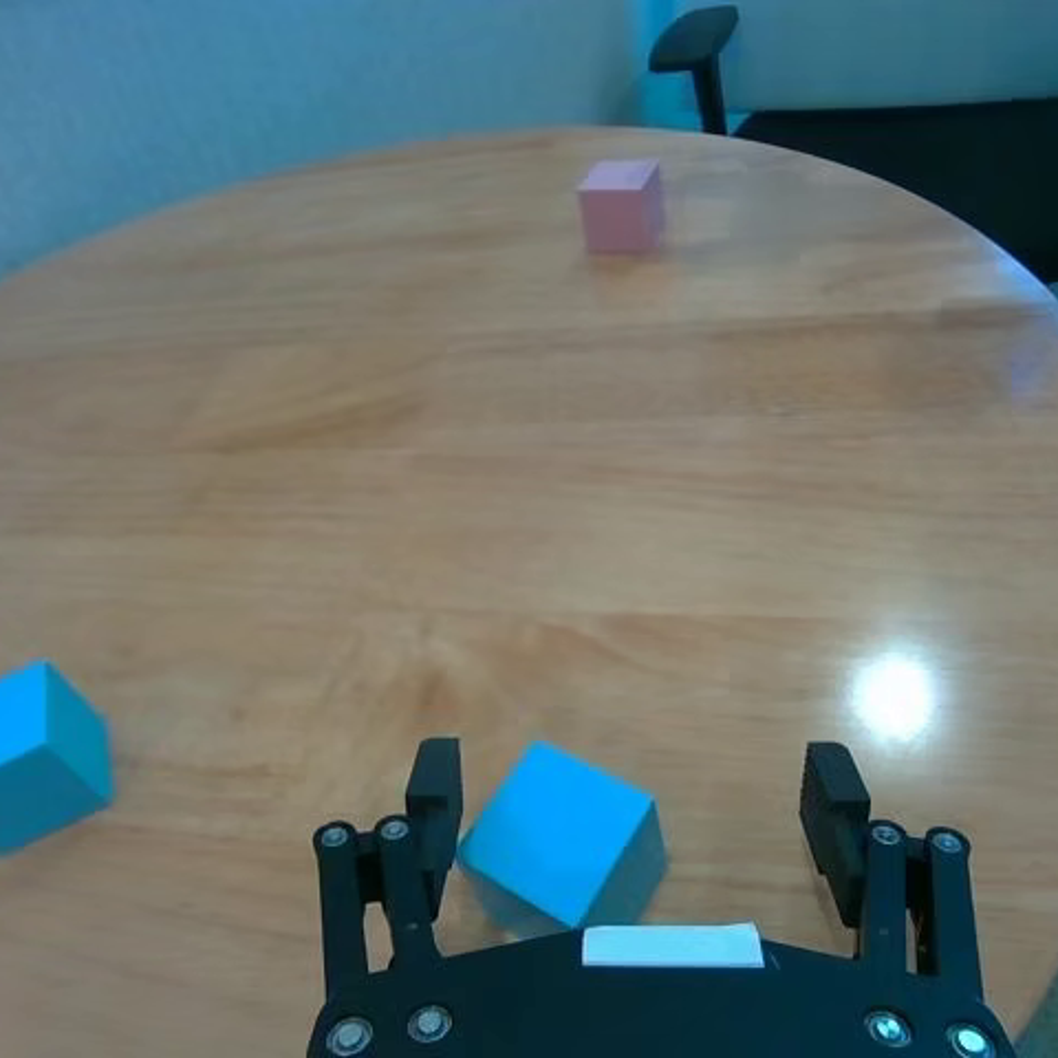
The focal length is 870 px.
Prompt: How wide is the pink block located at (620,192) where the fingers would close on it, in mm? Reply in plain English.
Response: It measures about 38 mm.

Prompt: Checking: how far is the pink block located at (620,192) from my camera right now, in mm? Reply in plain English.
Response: Around 376 mm.

